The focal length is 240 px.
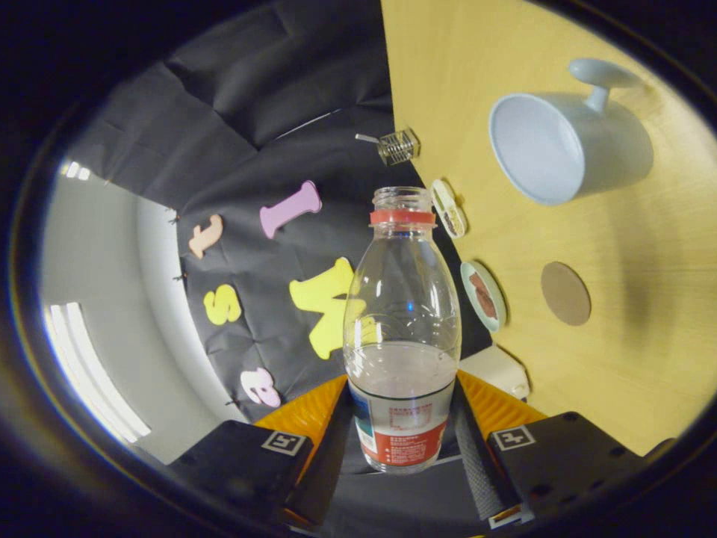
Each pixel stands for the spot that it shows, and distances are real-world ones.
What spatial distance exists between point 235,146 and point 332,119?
0.488 metres

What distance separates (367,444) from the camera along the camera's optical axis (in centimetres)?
10.6

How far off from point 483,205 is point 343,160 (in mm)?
693

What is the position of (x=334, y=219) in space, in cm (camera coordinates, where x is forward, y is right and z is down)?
(88.1, -9.3, -20.8)

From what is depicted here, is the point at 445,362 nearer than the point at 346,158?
Yes

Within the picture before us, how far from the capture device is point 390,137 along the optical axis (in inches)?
21.71

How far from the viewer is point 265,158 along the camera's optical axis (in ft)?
3.348

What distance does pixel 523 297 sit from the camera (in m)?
0.342

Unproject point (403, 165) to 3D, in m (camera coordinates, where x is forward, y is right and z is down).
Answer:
(0.810, 0.150, -0.435)

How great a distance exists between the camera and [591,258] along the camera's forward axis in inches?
6.17

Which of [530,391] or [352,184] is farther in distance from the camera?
[352,184]

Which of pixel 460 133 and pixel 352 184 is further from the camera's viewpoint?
pixel 352 184

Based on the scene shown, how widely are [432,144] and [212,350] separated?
1456mm

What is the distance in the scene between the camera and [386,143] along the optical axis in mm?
549

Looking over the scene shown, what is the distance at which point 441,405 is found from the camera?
0.319 feet

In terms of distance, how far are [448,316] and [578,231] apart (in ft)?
0.658

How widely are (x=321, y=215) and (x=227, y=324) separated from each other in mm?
775

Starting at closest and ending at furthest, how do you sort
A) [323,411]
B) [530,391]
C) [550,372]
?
[323,411] → [550,372] → [530,391]

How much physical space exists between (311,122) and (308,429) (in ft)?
4.090

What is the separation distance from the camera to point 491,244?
405mm

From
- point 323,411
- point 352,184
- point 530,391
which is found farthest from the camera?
point 352,184

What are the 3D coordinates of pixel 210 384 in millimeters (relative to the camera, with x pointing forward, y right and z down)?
(1403, -1171, 957)

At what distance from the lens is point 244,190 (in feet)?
3.434
